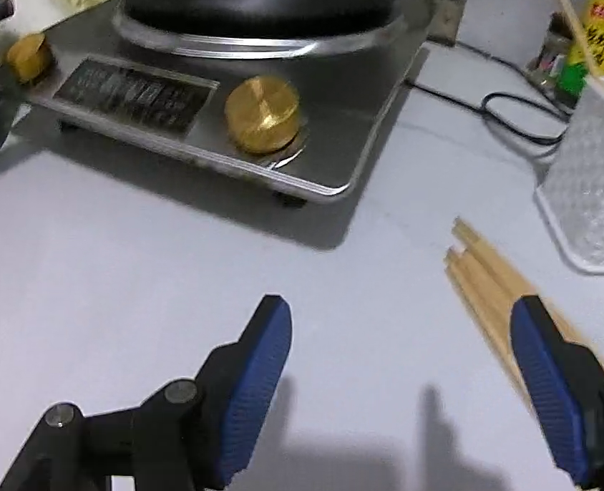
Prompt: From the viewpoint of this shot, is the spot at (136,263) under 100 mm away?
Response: No.

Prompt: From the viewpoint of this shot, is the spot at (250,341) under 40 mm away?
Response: No.

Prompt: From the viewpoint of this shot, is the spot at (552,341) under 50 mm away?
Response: No.

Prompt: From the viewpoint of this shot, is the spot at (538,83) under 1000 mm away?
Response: Yes.

